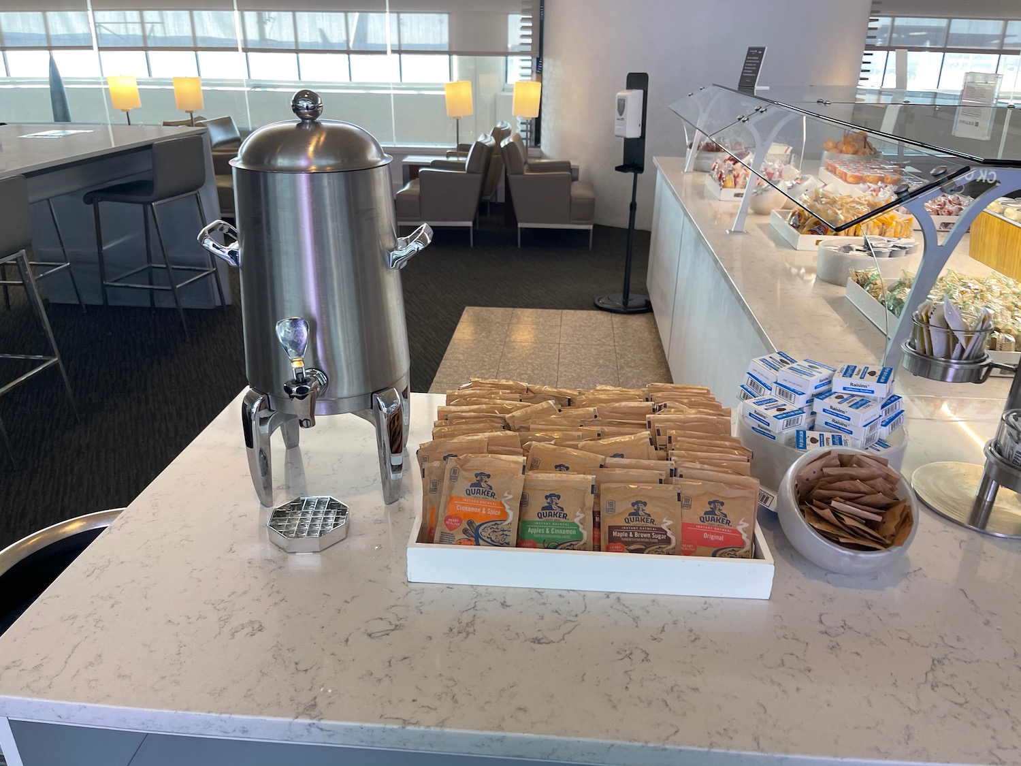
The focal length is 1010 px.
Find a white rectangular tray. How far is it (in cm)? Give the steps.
Location: (591, 569)
Opposite edges: (408, 563), (772, 578)
Apparent span = sqrt((772 - 408)^2 + (578 - 563)^2) = 364 px
True span: about 47.3 cm
Distance from the camera = focal length * true span / apparent span = 1010 * 47.3 / 364 = 131.2 cm
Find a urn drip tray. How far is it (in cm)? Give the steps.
Location: (308, 524)
Opposite edges: (269, 531), (346, 516)
Apparent span = sqrt((346 - 269)^2 + (531 - 516)^2) = 78 px
True span: about 11.0 cm
Distance from the camera = focal length * true span / apparent span = 1010 * 11.0 / 78 = 142.4 cm
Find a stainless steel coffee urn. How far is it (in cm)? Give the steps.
Location: (318, 286)
Opposite edges: (303, 90), (386, 500)
Apparent span = sqrt((386 - 303)^2 + (500 - 90)^2) = 418 px
True span: about 57.9 cm
Distance from the camera = focal length * true span / apparent span = 1010 * 57.9 / 418 = 139.9 cm
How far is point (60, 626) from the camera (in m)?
1.277
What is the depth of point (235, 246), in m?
1.413
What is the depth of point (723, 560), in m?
1.291
